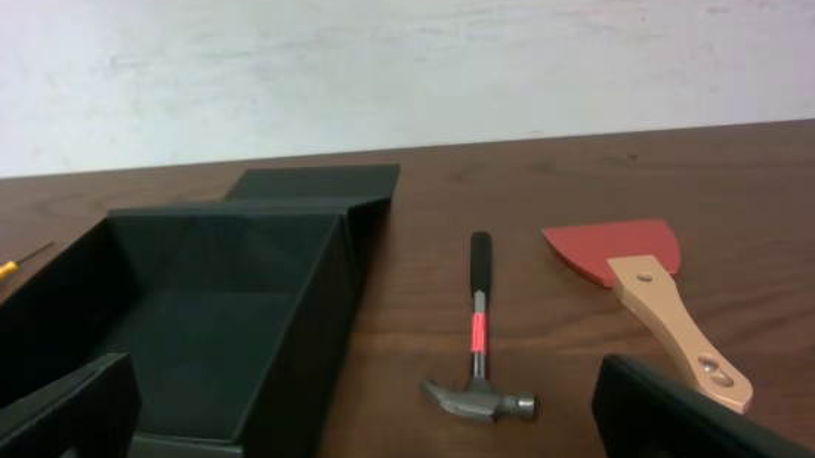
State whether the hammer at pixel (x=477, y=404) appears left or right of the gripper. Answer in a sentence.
To bring the tool in line with the hammer at pixel (x=477, y=404), nudge it right.
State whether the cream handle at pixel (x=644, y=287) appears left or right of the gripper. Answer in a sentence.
To bring the tool in line with the cream handle at pixel (x=644, y=287), nudge it right.
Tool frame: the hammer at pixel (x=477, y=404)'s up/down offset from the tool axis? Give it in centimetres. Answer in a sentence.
In end-effector coordinates, the vertical delta from the gripper's pointing axis to the hammer at pixel (x=477, y=404) is 13.6 centimetres down.
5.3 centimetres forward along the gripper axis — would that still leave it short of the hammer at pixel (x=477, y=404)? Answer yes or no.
Yes.
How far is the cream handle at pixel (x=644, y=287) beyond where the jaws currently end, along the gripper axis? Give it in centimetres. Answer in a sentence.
The gripper's remaining advance to be level with the cream handle at pixel (x=644, y=287) is 20.3 centimetres.
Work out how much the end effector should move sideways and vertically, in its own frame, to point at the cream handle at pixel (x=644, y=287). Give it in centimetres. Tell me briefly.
Go 18.9 centimetres right and 10.5 centimetres down.
